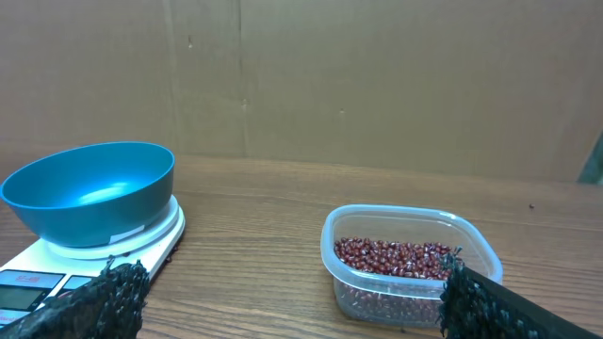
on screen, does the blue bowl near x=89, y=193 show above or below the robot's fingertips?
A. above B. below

A. above

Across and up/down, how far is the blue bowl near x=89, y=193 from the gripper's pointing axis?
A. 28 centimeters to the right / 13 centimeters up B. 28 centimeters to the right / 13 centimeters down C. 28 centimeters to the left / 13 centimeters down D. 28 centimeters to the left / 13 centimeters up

C. 28 centimeters to the left / 13 centimeters down

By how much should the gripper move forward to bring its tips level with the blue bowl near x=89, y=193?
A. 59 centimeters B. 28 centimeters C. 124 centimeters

B. 28 centimeters

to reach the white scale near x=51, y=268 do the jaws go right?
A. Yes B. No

B. No

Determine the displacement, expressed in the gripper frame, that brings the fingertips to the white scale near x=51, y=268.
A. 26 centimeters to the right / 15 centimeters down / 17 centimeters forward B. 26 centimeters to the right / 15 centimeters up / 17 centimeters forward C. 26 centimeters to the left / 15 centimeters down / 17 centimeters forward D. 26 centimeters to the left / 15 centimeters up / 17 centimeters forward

C. 26 centimeters to the left / 15 centimeters down / 17 centimeters forward

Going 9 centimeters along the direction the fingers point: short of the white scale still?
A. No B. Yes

B. Yes

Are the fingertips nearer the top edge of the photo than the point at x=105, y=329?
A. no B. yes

B. yes

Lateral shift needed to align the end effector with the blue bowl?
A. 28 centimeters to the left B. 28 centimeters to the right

A. 28 centimeters to the left

